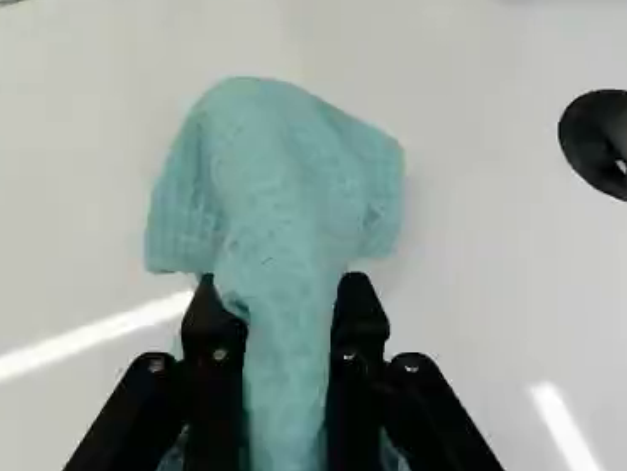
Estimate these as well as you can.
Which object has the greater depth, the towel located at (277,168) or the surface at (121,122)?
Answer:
Probably the surface at (121,122).
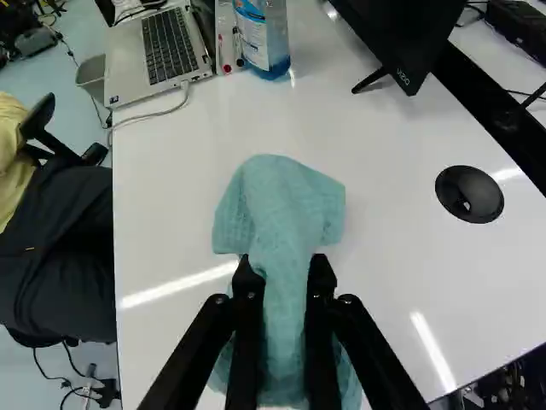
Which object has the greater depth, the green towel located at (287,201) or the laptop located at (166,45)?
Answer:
Probably the laptop.
